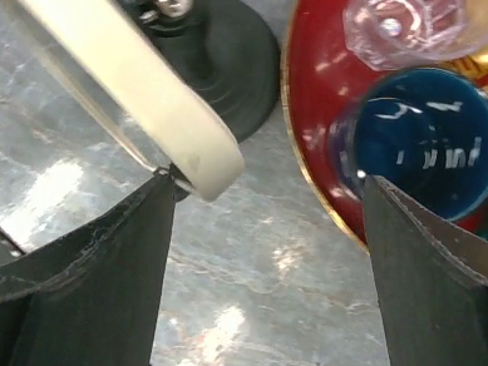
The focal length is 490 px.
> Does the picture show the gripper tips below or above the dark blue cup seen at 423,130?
below
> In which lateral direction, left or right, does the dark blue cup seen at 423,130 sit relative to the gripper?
right
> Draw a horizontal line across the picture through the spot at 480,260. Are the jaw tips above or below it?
above
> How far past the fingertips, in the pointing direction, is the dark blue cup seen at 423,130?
about 13.2 centimetres
